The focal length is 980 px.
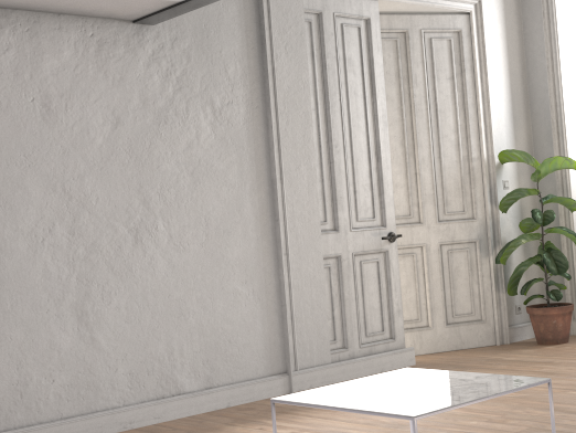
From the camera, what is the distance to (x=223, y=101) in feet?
21.3

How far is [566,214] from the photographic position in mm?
8360

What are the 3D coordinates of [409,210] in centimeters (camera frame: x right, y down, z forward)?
(100, -5, 798)

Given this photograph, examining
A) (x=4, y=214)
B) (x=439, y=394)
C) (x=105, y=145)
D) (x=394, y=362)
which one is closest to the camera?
(x=439, y=394)

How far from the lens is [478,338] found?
26.6 ft

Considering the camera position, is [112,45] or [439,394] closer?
[439,394]

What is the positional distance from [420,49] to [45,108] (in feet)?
11.5

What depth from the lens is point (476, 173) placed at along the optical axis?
8.14 metres

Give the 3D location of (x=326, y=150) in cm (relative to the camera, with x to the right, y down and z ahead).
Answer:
(28, -48, 710)

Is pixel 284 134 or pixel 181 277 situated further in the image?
pixel 284 134

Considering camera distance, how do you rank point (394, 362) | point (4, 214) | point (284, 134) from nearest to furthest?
point (4, 214) → point (284, 134) → point (394, 362)

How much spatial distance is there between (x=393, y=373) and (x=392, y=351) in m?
2.76

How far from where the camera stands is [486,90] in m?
8.19

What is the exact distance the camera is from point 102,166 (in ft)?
19.4

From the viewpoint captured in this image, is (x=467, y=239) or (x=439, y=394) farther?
(x=467, y=239)

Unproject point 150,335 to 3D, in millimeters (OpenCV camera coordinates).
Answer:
(-833, 722, 6048)

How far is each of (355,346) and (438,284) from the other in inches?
47.5

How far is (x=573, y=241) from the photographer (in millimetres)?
7937

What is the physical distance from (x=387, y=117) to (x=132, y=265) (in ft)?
9.37

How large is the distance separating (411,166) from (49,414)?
3.68 m

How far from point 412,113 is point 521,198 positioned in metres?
1.16

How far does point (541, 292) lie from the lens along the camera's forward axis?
8.56 m

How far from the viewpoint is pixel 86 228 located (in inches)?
229
